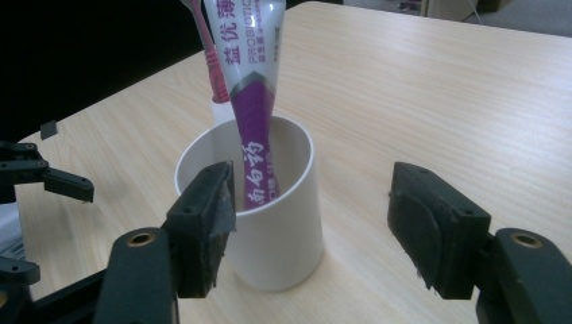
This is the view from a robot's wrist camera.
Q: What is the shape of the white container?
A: The white container is roughly cylindrical.
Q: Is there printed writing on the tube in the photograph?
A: Yes, there is.
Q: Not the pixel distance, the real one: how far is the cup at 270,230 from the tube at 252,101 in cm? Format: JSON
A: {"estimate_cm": 6.4}
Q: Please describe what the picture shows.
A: A white cup holding a purple-and-white tube and a pinkish-red handled item stands on a light wood-grain table, with black gripper fingers in the foreground.
